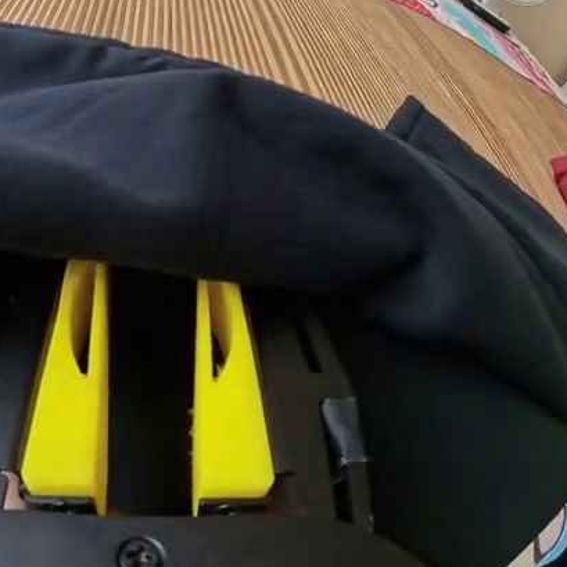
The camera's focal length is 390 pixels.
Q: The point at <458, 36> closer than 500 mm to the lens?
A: No.
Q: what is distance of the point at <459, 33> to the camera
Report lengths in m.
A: 0.821 m.
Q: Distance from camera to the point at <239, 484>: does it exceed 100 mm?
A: No.
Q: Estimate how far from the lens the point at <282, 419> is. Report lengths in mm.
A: 78 mm.
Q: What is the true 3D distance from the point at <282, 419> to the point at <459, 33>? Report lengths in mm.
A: 1070 mm.
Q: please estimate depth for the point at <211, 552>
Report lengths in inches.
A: 1.9 in.
